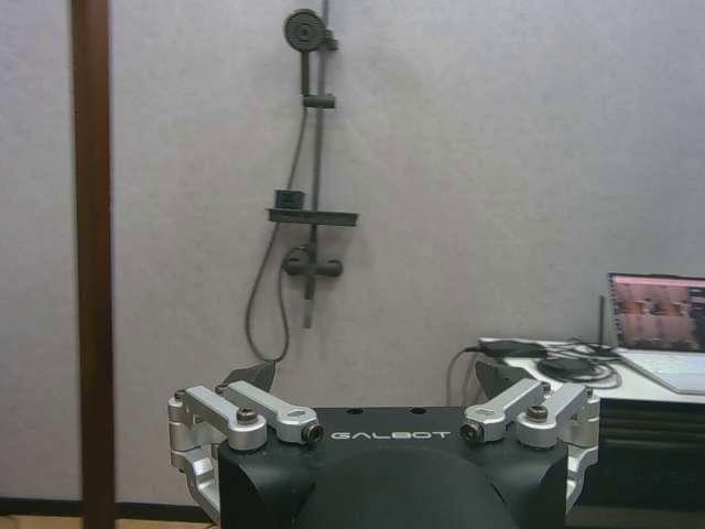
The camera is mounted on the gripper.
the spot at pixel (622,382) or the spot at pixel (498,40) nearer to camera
The spot at pixel (622,382).
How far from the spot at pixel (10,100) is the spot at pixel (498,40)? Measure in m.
Approx. 1.56m.
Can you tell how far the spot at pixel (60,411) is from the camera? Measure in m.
Approx. 1.47m.
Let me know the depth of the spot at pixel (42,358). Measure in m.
Approx. 1.45m.
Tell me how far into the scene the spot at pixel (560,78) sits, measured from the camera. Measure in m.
Approx. 1.37m.
